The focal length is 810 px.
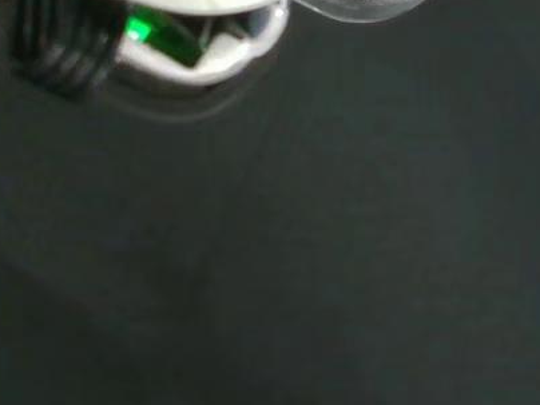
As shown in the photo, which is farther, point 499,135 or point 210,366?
point 499,135

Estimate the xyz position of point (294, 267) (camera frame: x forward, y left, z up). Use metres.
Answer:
(0.430, -0.013, -0.035)

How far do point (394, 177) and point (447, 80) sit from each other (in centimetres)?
10.9

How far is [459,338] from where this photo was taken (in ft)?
1.740

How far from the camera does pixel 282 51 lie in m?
0.457

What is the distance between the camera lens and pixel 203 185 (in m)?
0.396

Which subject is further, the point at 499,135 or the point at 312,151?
the point at 499,135

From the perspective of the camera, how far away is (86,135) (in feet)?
1.163

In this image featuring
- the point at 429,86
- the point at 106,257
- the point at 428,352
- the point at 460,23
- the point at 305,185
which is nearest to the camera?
the point at 106,257

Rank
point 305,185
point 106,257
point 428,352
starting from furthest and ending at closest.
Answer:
point 428,352 > point 305,185 > point 106,257

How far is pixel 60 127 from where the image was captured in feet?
1.136

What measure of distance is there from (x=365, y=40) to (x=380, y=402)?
22.4 cm

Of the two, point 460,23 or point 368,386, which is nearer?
point 368,386

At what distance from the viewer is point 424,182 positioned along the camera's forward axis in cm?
53.5

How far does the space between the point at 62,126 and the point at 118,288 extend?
0.071 meters

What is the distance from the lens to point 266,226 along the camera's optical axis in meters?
0.422

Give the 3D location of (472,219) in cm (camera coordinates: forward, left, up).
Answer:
(57.1, -14.3, -1.2)

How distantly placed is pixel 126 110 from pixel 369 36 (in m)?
0.205

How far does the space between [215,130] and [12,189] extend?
0.114 metres

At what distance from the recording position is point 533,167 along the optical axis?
0.655 meters

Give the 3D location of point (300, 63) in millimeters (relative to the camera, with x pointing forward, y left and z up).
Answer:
(466, -17, 79)

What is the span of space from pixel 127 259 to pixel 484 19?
15.75 inches

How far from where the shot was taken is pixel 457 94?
58.8cm
